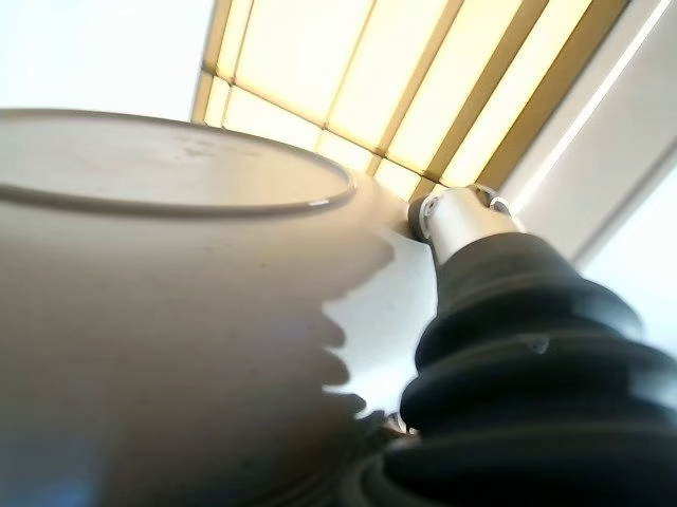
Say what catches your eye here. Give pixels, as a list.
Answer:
- plate (159, 316)

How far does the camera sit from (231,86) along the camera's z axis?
656 mm

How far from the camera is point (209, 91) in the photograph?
655 millimetres
